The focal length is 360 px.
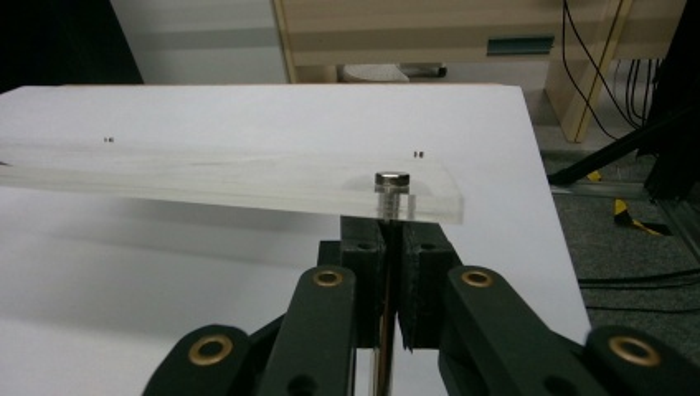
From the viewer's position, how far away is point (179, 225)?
26.7 cm

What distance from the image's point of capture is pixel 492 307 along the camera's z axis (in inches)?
2.43

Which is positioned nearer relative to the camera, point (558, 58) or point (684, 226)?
point (684, 226)

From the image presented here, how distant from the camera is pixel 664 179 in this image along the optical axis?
3.529 ft

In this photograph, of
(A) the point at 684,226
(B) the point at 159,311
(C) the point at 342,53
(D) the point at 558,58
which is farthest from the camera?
(C) the point at 342,53

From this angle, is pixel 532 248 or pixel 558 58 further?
pixel 558 58

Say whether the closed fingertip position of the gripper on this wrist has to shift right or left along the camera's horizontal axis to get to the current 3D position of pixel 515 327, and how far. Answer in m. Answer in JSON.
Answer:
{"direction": "right", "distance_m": 0.017}

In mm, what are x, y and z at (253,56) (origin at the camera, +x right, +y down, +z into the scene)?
(-393, -578, 1468)

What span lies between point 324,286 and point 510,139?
0.299 metres

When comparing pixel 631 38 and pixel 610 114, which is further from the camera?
pixel 610 114

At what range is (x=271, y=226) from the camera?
255 millimetres

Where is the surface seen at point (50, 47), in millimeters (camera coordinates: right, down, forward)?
(-1009, -509, 1203)

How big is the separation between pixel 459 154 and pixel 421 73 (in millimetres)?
1802

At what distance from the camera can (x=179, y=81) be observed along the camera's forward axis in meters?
1.531

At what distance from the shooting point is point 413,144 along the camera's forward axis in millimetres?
326

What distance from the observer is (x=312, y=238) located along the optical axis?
241 mm

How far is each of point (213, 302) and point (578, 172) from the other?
1260 mm

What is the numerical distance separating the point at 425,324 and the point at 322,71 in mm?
1759

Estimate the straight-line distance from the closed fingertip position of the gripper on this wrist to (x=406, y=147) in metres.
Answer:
0.220

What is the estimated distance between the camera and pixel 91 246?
0.258 meters

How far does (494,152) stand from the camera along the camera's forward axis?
303 mm

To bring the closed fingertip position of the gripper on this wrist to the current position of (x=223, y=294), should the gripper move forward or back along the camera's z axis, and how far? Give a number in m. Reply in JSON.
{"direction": "forward", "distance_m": 0.099}

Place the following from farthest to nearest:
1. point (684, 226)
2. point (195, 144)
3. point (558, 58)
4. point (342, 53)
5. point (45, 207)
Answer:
point (342, 53) > point (558, 58) > point (684, 226) > point (195, 144) > point (45, 207)

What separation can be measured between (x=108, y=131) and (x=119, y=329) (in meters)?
0.315

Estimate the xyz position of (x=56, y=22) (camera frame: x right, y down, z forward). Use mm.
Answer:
(-973, -584, 1187)

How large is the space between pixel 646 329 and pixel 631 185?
53.2cm

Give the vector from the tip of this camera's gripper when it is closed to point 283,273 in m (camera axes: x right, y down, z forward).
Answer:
(-0.049, 0.040, 0.107)
